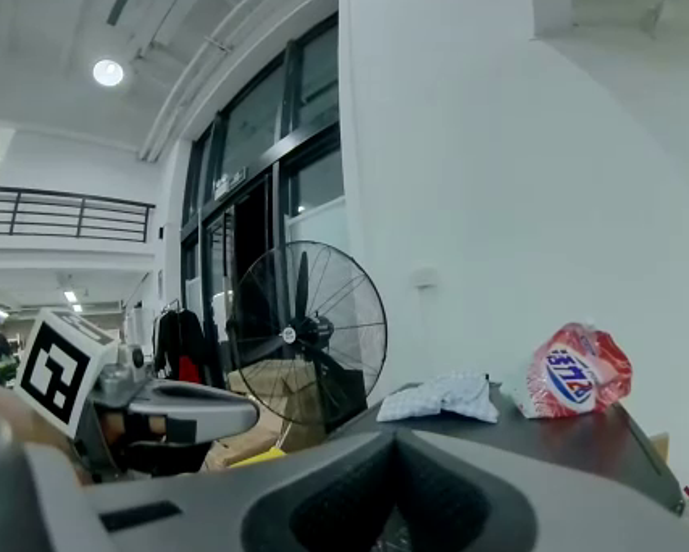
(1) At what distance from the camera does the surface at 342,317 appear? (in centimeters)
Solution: 107.5
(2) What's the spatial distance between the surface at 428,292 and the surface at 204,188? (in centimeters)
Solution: 364.9
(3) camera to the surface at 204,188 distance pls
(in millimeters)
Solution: 3394
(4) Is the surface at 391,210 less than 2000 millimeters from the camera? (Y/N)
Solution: Y
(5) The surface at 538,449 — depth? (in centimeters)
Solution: 24.3
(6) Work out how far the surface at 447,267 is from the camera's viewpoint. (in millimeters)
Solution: 971
